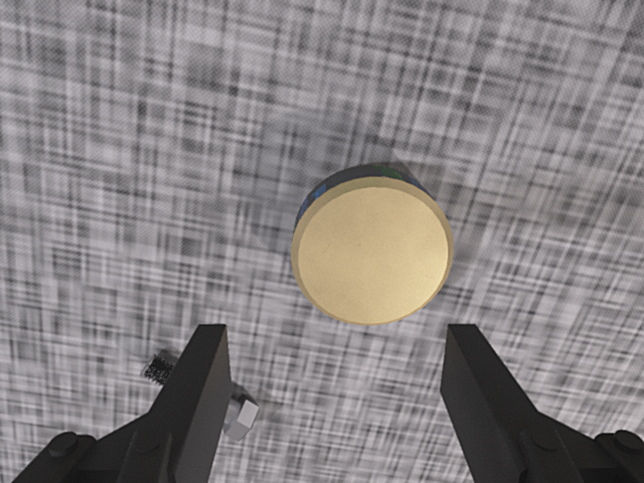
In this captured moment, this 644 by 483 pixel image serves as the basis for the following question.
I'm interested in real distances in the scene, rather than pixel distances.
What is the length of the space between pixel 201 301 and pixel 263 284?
41 mm

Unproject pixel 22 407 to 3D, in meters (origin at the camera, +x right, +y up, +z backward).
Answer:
(-0.208, -0.115, -0.307)

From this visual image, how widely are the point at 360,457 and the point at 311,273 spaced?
6.96 inches

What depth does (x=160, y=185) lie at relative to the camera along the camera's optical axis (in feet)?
0.81

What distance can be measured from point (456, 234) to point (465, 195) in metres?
0.02

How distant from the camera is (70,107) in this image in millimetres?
231

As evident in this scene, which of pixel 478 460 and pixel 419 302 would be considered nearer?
pixel 478 460

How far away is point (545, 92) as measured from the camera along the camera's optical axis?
23.0 centimetres

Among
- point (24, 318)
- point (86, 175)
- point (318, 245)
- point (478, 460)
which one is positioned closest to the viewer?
point (478, 460)

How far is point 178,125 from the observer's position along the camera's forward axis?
0.771 ft

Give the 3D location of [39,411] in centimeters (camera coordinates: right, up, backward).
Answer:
(-19.7, -11.8, -30.9)

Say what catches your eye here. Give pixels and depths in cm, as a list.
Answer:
- bolt (236,411): 28.8 cm
- can (370,246): 22.4 cm

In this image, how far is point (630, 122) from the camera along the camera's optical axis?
236mm

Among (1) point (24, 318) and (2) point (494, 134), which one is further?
(1) point (24, 318)

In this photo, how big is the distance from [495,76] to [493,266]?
109mm

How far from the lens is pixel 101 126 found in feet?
0.77

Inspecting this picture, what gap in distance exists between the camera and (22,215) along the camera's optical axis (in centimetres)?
25.4

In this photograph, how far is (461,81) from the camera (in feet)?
0.75
